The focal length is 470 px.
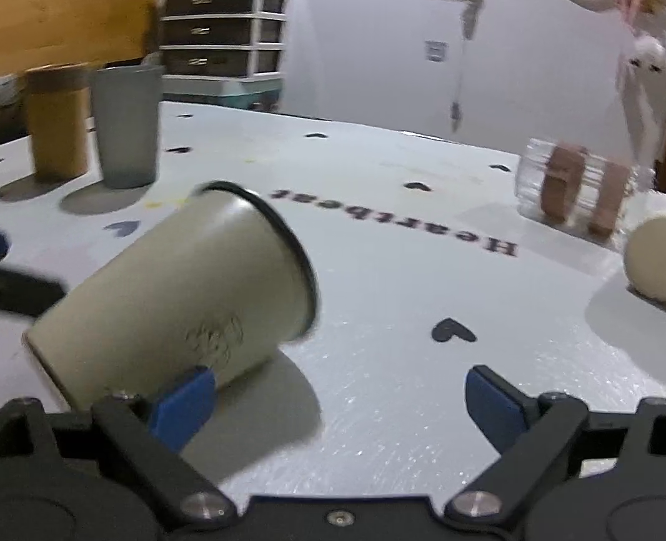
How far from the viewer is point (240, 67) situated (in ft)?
3.83

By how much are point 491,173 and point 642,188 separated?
0.21m

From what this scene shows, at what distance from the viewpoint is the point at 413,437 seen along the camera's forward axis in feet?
0.59

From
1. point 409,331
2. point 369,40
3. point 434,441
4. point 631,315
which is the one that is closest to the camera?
point 434,441

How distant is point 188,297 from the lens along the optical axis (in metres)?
0.15

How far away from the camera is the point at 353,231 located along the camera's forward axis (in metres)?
0.36

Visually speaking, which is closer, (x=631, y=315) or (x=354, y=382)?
(x=354, y=382)

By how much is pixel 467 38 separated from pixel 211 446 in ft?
4.04

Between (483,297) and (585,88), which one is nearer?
(483,297)

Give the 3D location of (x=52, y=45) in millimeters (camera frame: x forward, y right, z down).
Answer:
(1077, -838, -659)

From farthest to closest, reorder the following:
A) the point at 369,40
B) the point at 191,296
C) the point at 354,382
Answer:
1. the point at 369,40
2. the point at 354,382
3. the point at 191,296

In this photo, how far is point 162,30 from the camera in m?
1.20

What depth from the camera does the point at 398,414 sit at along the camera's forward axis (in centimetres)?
19.2

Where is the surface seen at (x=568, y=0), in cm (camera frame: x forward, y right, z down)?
(93.7, 60.5, -69.2)

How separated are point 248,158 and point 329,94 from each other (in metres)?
0.91

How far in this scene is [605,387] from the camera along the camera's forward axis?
20.7cm

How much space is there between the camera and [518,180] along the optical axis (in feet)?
1.37

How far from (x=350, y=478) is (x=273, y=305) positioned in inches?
2.80

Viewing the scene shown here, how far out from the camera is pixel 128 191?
15.91 inches

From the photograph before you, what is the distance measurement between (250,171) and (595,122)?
101.1 centimetres

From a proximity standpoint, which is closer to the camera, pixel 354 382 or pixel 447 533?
pixel 447 533

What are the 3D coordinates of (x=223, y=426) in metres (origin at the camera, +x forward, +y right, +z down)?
(0.180, -0.045, 0.064)

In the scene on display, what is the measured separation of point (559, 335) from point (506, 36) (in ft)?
3.57
